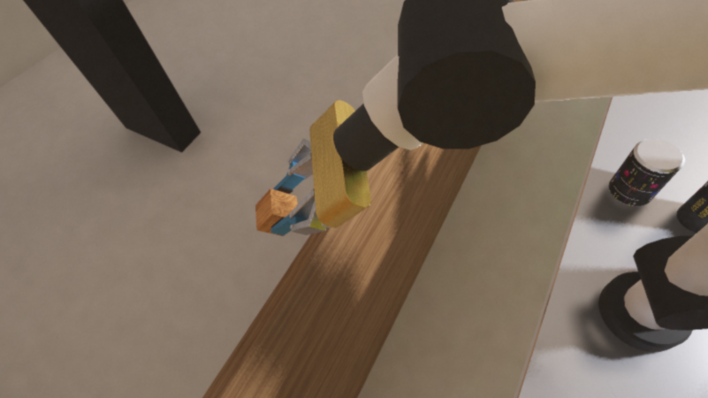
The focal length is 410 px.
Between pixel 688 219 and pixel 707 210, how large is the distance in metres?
0.04

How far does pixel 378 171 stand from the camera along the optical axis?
68.4cm

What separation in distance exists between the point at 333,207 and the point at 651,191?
645mm

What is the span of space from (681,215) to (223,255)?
4.919 ft

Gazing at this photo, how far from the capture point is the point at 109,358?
149.9 centimetres

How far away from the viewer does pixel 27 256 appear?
1.79 meters

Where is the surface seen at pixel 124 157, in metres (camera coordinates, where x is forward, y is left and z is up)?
(2.069, 1.193, 0.215)

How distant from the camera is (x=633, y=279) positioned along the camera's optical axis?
65.6cm

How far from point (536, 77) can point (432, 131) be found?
0.07 metres

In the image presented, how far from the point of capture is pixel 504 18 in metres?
0.27

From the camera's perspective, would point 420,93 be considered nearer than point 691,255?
Yes

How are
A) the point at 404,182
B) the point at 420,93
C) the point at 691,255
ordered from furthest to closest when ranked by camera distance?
the point at 404,182 → the point at 691,255 → the point at 420,93

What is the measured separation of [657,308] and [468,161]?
119.3 cm

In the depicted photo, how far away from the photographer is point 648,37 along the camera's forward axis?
0.25 m

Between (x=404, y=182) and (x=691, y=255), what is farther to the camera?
(x=404, y=182)

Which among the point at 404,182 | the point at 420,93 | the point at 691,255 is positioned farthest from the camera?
the point at 404,182

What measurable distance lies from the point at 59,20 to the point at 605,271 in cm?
197.8

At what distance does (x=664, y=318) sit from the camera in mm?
533

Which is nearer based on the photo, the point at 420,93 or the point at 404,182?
the point at 420,93

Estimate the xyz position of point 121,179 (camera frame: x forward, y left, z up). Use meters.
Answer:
(1.986, 1.158, 0.096)

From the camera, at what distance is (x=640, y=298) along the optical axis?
1.957ft

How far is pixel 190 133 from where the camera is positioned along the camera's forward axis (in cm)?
204.8

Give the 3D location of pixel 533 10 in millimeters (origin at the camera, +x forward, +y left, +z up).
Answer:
(265, -116, 122)
